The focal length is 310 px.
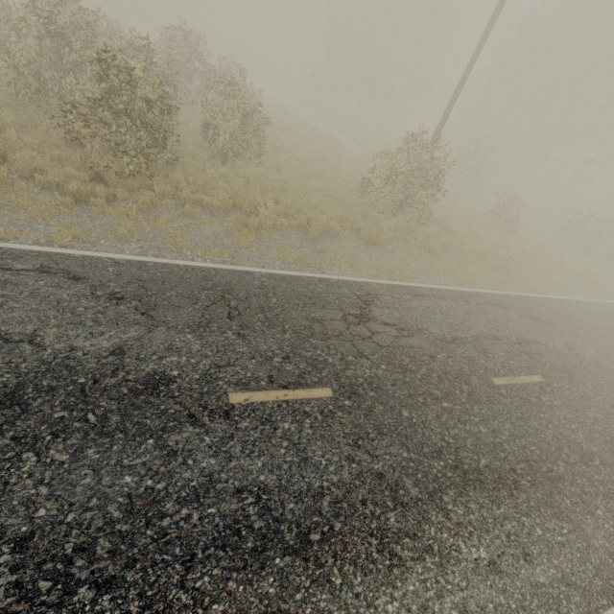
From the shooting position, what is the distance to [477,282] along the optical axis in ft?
37.5

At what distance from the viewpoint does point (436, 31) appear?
26.4m

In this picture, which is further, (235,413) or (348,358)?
(348,358)

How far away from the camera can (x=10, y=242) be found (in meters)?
6.08

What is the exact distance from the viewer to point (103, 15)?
15.7m

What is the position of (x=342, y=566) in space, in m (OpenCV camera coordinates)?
(0.43, 3.08, 3.64)

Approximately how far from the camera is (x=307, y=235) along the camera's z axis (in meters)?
10.2

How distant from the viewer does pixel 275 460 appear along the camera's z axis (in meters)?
4.27

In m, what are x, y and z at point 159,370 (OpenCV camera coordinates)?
(-2.27, 0.99, 4.74)

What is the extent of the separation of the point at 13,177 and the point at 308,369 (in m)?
8.92

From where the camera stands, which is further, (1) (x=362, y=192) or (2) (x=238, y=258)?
(1) (x=362, y=192)

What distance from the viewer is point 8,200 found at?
6941 millimetres

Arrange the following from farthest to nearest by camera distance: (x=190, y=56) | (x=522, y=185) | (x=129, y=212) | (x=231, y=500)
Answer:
(x=522, y=185)
(x=190, y=56)
(x=129, y=212)
(x=231, y=500)

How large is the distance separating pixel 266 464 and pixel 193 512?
101cm

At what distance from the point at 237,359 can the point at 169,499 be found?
2.24 metres

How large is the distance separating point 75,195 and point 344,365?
25.8ft

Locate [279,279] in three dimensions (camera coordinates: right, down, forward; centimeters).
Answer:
(-68, -68, 760)

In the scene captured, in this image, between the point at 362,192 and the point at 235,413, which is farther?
the point at 362,192

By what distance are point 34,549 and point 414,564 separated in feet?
13.8

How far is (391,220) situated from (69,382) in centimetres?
1192

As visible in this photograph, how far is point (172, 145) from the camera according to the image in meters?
9.91

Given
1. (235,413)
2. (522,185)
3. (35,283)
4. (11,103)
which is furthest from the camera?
(522,185)
